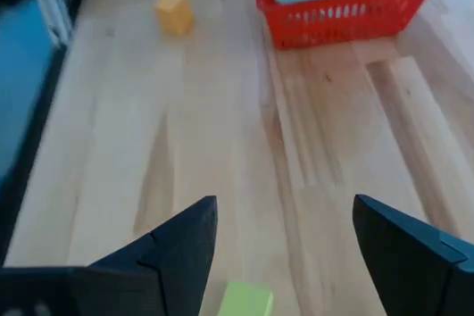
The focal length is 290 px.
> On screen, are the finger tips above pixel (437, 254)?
yes
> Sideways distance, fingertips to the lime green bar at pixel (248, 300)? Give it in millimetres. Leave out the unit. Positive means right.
-19
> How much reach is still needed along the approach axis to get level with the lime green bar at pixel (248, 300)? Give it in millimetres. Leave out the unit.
48
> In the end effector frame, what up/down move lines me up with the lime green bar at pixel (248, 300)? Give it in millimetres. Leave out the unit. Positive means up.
-98
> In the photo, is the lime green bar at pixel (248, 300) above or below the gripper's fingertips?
below
